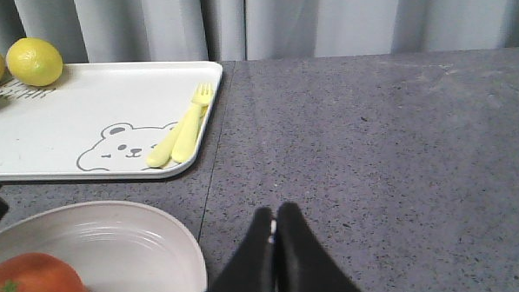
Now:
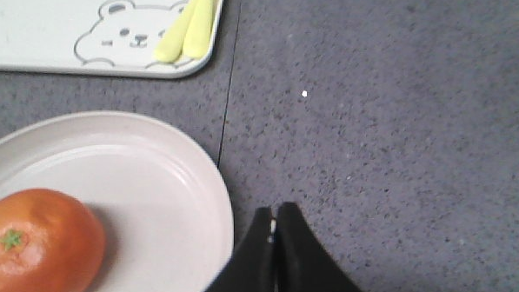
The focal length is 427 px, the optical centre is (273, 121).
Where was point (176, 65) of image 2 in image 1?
[164, 168]
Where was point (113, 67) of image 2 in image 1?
[109, 172]
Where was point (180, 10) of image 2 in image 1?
[171, 129]
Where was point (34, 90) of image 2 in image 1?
[39, 195]
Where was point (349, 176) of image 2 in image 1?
hidden
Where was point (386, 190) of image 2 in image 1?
[348, 257]
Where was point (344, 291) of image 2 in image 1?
on the gripper
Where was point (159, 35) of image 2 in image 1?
[152, 147]
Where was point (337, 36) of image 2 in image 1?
[303, 141]
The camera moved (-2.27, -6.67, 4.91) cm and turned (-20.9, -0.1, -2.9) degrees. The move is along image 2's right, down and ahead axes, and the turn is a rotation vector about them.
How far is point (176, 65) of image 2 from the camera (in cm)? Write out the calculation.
Same point in image 1: (164, 168)
Lens distortion: small
Without the rotation = (164, 168) rotated by (20.9, 0.1, 2.9) degrees = (163, 4)
Disparity in y = 4 - 65 = -61 px
Pixels from centre = 4 - 121 = -117 px
Depth = (focal length * move down - pixels from centre * move ahead) / disparity = (427 * (-6.67) - (-117) * 4.91) / (-61) = (-2848.09 - (-574.47)) / (-61) = -2273.62 / (-61) = 37.3 cm
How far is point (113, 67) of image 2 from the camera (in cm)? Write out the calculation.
Same point in image 1: (109, 172)
Lens distortion: small
Without the rotation = (109, 172) rotated by (20.9, 0.1, 2.9) degrees = (107, 5)
Disparity in y = 5 - 67 = -62 px
Pixels from centre = 5 - 121 = -116 px
Depth = (focal length * move down - pixels from centre * move ahead) / disparity = (427 * (-6.67) - (-116) * 4.91) / (-62) = (-2848.09 - (-569.56)) / (-62) = -2278.53 / (-62) = 36.8 cm
